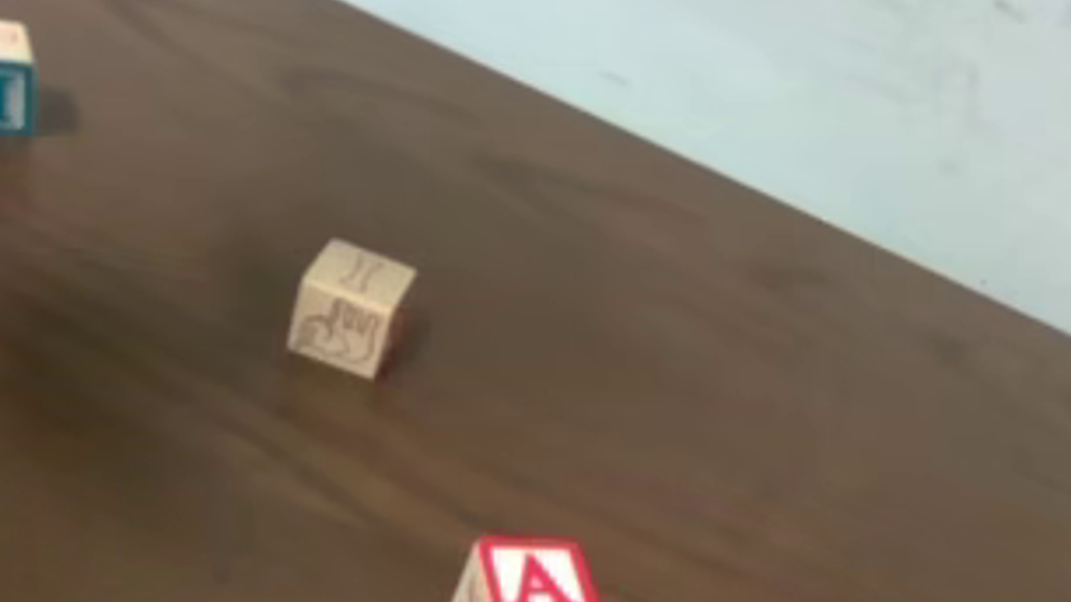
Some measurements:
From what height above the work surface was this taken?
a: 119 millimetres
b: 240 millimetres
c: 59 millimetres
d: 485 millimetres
b: 240 millimetres
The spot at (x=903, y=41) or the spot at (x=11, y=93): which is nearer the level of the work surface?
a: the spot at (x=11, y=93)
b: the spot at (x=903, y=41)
a: the spot at (x=11, y=93)
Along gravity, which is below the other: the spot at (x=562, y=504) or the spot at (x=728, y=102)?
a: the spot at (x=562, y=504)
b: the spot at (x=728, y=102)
a: the spot at (x=562, y=504)
